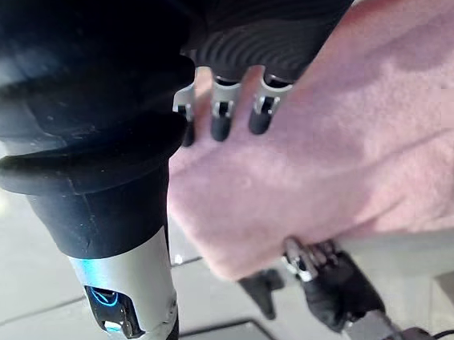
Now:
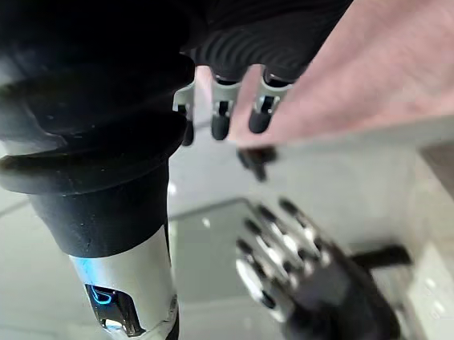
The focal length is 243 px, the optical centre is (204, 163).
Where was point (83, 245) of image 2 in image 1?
on the gripper
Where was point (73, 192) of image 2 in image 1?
on the gripper
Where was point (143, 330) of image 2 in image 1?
on the gripper
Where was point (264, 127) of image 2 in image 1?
on the gripper
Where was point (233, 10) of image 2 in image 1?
on the gripper
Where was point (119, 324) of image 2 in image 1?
on the gripper
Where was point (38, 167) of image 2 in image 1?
on the gripper
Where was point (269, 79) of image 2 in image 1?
on the gripper
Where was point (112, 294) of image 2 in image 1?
on the gripper
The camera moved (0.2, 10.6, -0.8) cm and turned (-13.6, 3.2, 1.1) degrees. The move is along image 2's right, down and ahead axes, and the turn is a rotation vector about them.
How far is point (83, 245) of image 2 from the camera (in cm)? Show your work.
Same point in image 1: it moves with the camera, so can't triangulate
Depth by eye ≈ 7.0 cm
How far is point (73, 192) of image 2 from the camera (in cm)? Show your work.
Same point in image 1: it moves with the camera, so can't triangulate
Depth by eye ≈ 5.6 cm
